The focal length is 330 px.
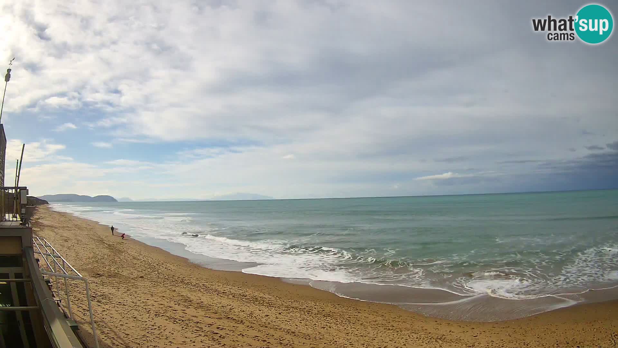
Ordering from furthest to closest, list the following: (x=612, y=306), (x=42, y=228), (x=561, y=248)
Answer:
(x=42, y=228)
(x=561, y=248)
(x=612, y=306)

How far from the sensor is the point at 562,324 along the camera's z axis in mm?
9344

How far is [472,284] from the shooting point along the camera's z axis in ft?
44.0

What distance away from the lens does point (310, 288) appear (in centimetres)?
1345

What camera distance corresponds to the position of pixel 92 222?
4459 centimetres

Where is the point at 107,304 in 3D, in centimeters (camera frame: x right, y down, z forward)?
(-593, 385, 960)

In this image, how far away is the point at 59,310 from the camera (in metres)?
6.44

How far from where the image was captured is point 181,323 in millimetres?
8547

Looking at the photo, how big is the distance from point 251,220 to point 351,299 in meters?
41.9

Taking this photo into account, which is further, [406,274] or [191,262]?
[191,262]

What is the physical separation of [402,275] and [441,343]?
724 cm

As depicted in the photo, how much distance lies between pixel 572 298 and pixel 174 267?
17.0 metres

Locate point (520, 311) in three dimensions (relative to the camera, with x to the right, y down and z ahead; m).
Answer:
(6.74, 4.37, 10.41)

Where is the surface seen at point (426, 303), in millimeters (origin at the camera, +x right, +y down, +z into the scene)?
(4088, 4491, 11367)

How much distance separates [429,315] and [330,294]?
372 centimetres

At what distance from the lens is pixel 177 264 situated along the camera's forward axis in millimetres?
17594

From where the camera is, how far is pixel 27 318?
24.1 feet

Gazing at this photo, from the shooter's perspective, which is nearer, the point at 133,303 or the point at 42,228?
the point at 133,303

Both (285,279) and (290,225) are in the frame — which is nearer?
(285,279)

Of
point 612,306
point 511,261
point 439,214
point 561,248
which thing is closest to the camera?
point 612,306

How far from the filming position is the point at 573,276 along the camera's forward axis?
46.8 feet

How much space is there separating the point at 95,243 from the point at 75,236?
4.23 meters

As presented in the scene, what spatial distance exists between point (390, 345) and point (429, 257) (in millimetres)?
12656
